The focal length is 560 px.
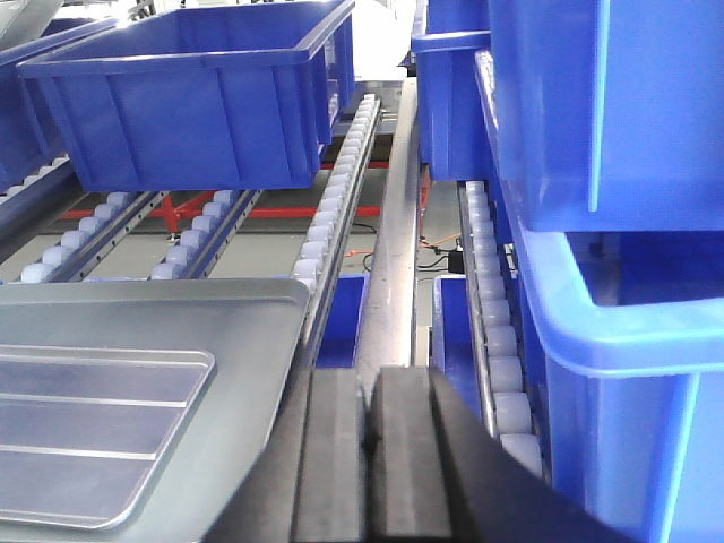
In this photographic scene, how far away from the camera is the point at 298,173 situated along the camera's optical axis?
0.719 metres

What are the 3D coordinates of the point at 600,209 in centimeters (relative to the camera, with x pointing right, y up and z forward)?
(10.9, 1.9, 25.6)

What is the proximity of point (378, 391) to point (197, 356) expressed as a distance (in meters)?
0.369

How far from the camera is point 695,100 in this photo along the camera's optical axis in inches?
9.30

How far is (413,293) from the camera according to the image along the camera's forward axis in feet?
1.556

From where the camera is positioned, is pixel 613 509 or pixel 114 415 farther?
pixel 114 415

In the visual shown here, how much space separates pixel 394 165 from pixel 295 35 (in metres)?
0.410

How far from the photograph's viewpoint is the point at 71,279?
62.6 centimetres

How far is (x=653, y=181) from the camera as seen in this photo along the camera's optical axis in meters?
0.254

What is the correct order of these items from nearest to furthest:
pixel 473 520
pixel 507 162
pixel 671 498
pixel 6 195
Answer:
pixel 473 520
pixel 671 498
pixel 507 162
pixel 6 195

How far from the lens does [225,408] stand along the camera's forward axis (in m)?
0.397

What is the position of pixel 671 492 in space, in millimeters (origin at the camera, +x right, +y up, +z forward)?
(119, -93, 216)

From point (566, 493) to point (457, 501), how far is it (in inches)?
9.20

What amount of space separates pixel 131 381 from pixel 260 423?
0.121 metres

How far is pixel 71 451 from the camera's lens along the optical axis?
0.375 m

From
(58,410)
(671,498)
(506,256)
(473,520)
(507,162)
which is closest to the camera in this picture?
(473,520)

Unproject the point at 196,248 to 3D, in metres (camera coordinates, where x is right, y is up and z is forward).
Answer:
(-0.186, 0.004, 0.630)

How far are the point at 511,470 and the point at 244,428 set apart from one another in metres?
0.332

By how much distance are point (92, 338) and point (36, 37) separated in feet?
2.369

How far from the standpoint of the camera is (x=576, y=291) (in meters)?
0.194

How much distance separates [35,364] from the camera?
46.4 cm

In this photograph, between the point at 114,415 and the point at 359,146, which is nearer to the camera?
the point at 114,415

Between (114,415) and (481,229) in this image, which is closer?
(114,415)
